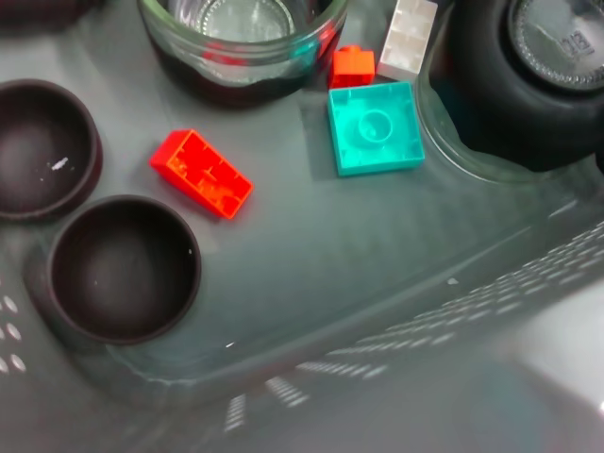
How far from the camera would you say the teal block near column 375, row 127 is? 0.217 meters.
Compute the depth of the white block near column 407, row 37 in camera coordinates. 0.222 meters.
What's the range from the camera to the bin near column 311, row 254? 0.213 meters.
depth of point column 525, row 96 0.185 meters.
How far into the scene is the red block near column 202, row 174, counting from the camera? 0.205 meters.
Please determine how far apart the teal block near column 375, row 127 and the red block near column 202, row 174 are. 0.067 meters.
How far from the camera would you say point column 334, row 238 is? 0.215 meters.
